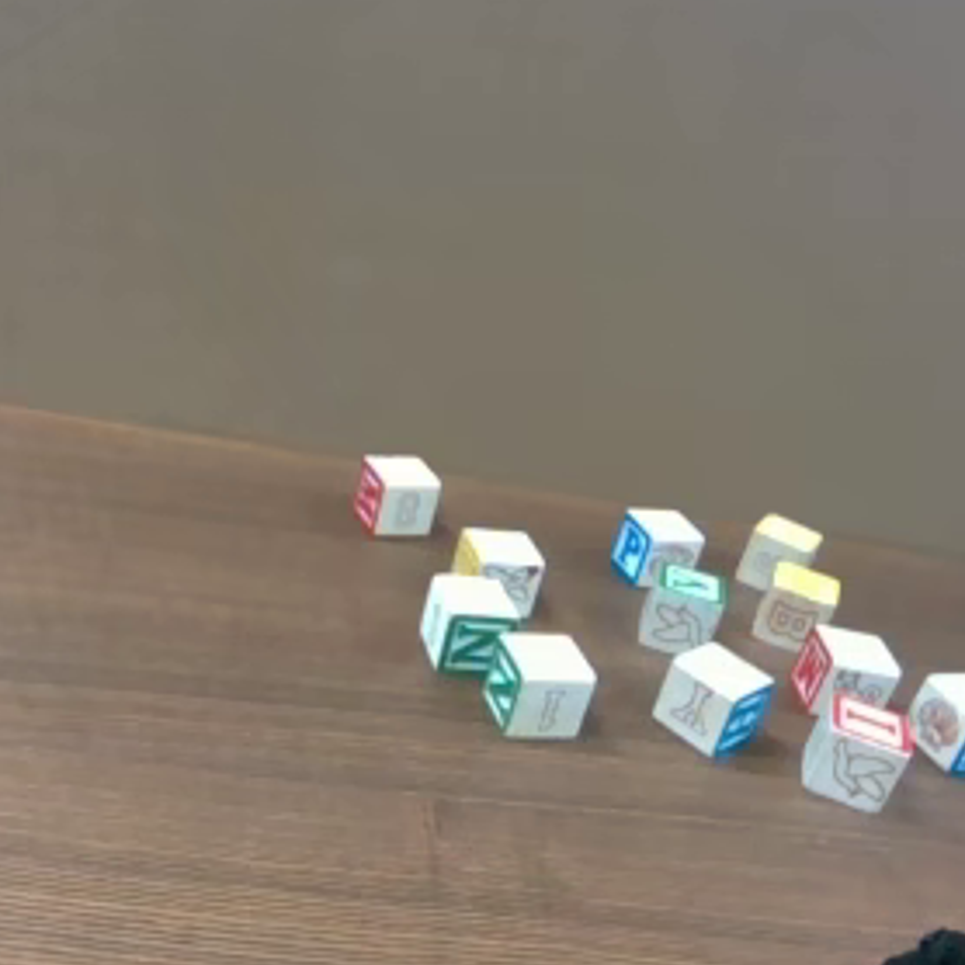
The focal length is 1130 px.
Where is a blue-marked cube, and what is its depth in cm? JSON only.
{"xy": [657, 539], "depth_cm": 54.5}
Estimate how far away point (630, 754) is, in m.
0.434
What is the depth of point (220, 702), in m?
0.414
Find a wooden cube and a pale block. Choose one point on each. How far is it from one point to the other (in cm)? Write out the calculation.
Wooden cube: pixel (859, 741), depth: about 42.2 cm
Pale block: pixel (543, 682), depth: about 41.7 cm
Gap in the image plane: about 12.2 cm
Depth gap = 42.2 - 41.7 = 0.5 cm
Straight-line distance = sqrt(gap in the image plane^2 + depth gap^2) = sqrt(12.2^2 + 0.5^2) = 12.2 cm
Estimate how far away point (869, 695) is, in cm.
47.3
